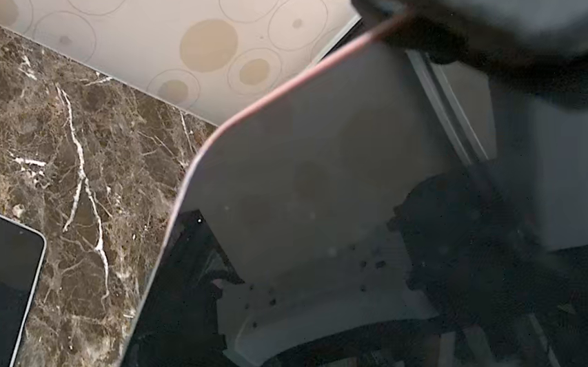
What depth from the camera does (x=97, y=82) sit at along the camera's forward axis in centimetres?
67.1

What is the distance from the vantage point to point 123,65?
0.77m

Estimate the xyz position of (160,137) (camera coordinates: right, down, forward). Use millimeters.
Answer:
(-216, -70, 718)

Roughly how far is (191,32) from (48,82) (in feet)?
0.89

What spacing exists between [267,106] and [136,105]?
673mm

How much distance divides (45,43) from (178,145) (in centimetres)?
27.6

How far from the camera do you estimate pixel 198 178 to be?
104 mm

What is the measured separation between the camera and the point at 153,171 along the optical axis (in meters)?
0.66

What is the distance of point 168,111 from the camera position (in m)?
0.78

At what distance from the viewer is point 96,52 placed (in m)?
0.73

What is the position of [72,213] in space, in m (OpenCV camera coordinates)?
(-0.260, 0.035, 0.502)

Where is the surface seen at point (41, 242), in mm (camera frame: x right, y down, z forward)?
(-264, 59, 439)

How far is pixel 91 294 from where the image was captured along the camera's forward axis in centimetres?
46.6

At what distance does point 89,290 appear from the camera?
468 millimetres

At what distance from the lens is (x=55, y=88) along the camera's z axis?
1.945 feet
